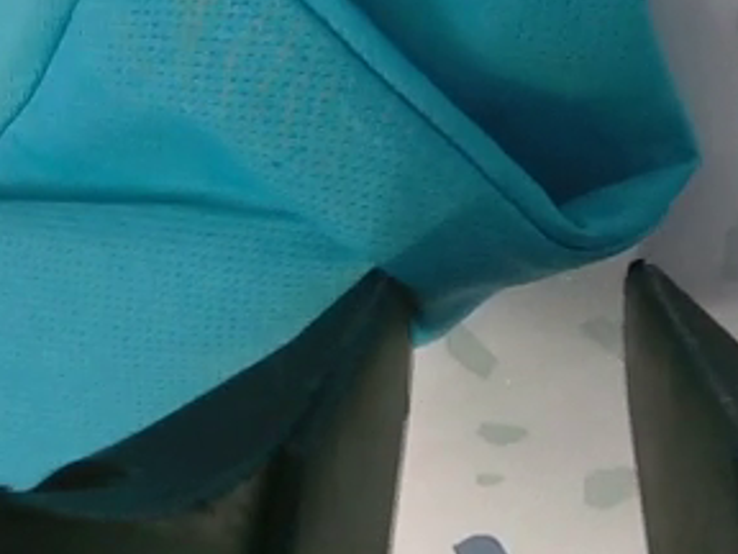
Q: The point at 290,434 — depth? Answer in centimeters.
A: 8.7
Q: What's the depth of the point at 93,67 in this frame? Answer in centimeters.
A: 14.7
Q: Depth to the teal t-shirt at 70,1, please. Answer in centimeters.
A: 14.4
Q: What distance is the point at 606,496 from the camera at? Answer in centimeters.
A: 17.3
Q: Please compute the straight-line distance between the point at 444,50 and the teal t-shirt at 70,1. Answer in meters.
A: 0.053
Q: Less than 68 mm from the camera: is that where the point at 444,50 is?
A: No
